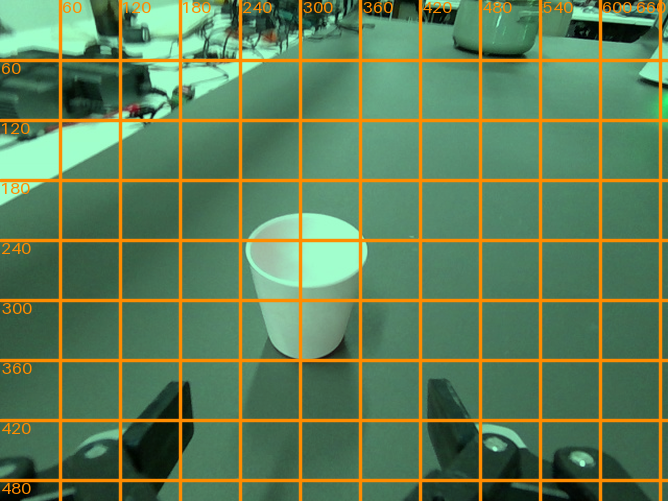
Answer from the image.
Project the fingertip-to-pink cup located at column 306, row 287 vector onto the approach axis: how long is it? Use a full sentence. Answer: Looking down the gripper's axis, the fingertips are behind the pink cup located at column 306, row 287 by 6.9 centimeters.
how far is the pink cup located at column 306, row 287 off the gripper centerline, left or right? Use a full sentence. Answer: The horizontal offset in the image from the tool tip to the pink cup located at column 306, row 287 is 0.7 centimeters to the left.
